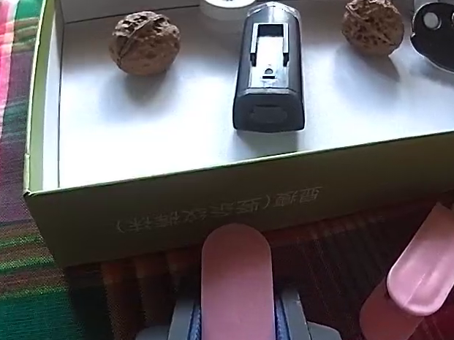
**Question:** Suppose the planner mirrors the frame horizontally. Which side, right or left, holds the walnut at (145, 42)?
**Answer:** Right.

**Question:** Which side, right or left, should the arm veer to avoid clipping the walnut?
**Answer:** Right.

